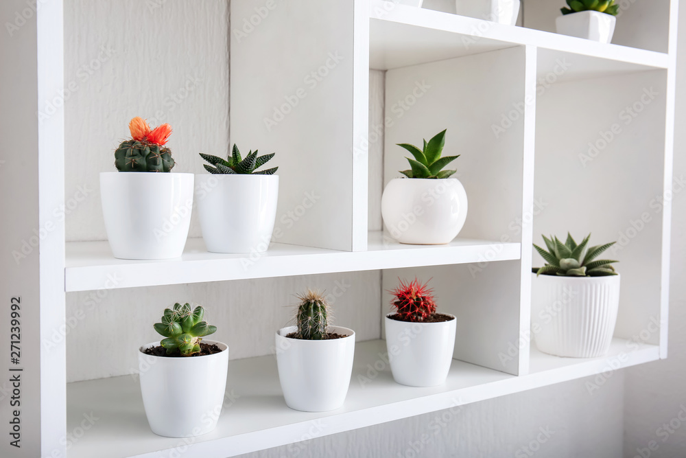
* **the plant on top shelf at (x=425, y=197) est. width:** 8.6 centimeters
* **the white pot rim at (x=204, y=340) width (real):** 7.9 centimeters
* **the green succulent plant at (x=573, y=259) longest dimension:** 9.7 centimeters
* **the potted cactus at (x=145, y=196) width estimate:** 7.6 centimeters
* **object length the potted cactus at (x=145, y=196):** 11.7 centimeters
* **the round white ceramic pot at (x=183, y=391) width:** 8.9 centimeters
